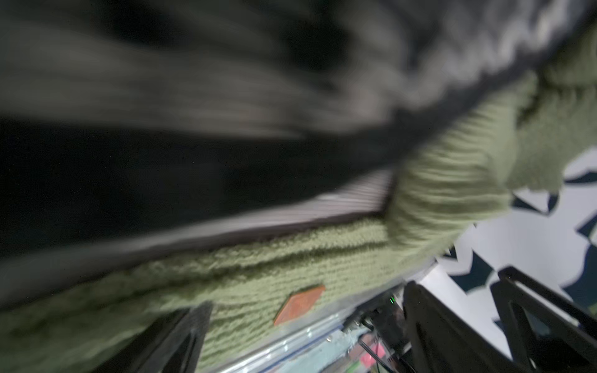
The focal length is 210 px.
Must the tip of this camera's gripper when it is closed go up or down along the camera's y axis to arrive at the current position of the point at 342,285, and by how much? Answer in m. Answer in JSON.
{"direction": "down", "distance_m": 0.025}

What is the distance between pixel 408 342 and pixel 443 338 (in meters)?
0.37

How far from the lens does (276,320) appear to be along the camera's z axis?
13.1 cm

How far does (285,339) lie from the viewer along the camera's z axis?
0.752 feet

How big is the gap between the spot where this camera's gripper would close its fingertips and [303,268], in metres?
0.02

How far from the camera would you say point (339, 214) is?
119 millimetres

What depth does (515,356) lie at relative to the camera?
162mm

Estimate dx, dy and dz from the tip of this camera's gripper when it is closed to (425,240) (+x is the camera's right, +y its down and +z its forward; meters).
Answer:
(0.071, -0.018, 0.026)

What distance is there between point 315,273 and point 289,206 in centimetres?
5.2

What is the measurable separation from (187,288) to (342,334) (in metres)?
0.47

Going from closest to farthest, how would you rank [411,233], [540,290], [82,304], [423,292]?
[82,304] → [423,292] → [411,233] → [540,290]

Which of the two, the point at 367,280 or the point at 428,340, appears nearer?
the point at 428,340

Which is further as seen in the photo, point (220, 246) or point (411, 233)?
point (411, 233)

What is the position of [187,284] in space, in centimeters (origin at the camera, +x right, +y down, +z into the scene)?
(-4.3, 3.6, 7.8)

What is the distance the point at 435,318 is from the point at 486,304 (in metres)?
0.66

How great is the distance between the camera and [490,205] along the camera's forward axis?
0.362 ft

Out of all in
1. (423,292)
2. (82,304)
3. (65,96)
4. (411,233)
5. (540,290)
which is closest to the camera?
(65,96)

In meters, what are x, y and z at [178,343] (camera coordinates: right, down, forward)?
(-0.044, 0.055, 0.074)

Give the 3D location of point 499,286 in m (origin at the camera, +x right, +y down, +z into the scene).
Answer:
(0.165, 0.084, 0.176)

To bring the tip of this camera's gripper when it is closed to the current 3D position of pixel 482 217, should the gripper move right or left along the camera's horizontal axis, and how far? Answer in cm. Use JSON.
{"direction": "right", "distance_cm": 9.5}

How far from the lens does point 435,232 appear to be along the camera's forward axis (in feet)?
0.38

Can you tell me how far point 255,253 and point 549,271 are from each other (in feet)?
2.23

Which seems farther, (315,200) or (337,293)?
(337,293)

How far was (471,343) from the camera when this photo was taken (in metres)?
0.06

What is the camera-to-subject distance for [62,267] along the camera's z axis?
0.185ft

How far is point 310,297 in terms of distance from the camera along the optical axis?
0.466 ft

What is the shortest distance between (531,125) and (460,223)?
0.284 feet
